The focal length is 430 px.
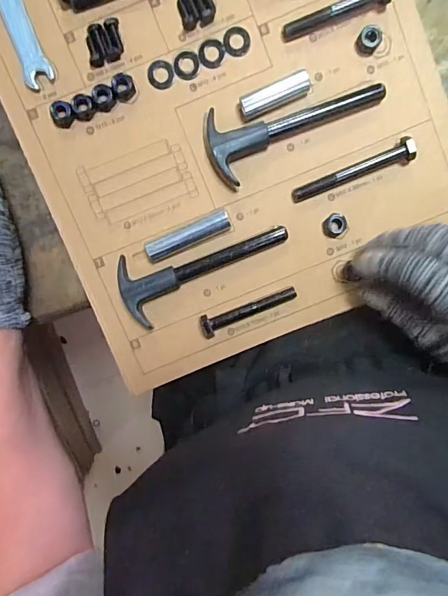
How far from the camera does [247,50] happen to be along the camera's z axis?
31.7cm

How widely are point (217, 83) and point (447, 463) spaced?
11.34 inches

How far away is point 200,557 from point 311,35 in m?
0.340

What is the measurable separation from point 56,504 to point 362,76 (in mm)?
393

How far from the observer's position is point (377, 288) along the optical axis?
296 millimetres

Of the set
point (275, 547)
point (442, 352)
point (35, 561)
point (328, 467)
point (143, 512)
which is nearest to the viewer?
point (275, 547)

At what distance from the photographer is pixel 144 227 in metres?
0.330

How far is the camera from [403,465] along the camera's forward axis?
0.196 m

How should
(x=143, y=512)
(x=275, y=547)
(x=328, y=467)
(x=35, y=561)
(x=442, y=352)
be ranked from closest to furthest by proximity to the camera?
(x=275, y=547), (x=328, y=467), (x=143, y=512), (x=442, y=352), (x=35, y=561)

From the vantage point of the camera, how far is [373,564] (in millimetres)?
177

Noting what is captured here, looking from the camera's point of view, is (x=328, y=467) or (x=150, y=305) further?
(x=150, y=305)

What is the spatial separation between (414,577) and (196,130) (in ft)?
0.985

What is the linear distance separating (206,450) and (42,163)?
9.42 inches

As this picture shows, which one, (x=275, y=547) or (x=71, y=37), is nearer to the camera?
(x=275, y=547)

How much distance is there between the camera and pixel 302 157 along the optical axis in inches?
12.71

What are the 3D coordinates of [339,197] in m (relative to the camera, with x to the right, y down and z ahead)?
(0.087, -0.076, 0.323)

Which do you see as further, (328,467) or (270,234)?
(270,234)

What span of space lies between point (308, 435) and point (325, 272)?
146mm

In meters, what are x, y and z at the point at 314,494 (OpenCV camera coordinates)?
(0.041, 0.088, 0.187)

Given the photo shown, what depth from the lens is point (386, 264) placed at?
26.9 centimetres

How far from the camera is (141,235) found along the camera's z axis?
1.084ft

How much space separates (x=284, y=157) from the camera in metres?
0.322

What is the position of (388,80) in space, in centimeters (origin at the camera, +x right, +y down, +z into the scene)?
(11.9, -15.8, 31.1)
